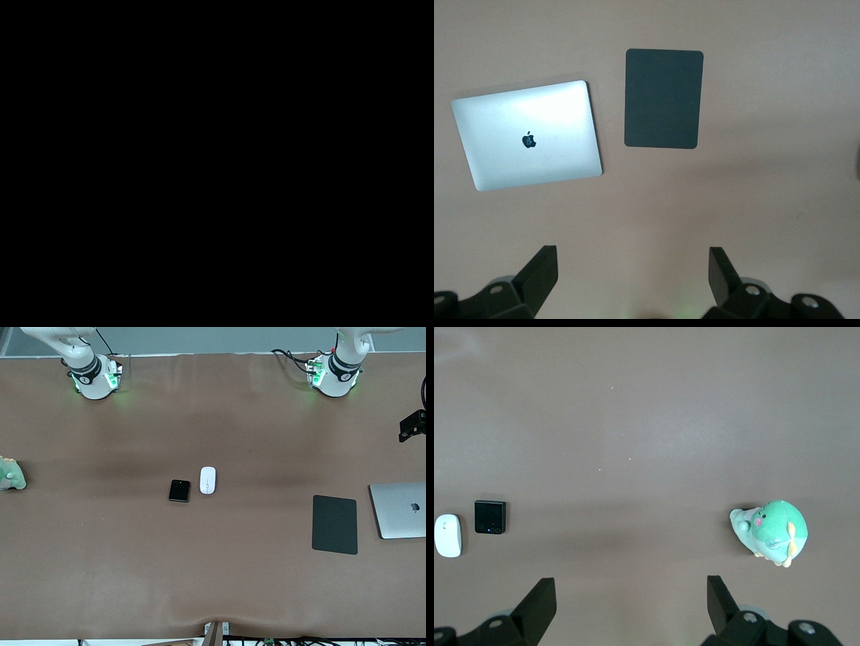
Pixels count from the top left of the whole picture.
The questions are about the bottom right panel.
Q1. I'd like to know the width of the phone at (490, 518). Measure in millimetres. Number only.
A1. 77

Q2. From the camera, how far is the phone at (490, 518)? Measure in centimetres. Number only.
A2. 64.6

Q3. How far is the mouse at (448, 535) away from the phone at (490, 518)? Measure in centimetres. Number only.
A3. 11.7

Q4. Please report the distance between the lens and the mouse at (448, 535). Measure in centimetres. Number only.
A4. 64.7

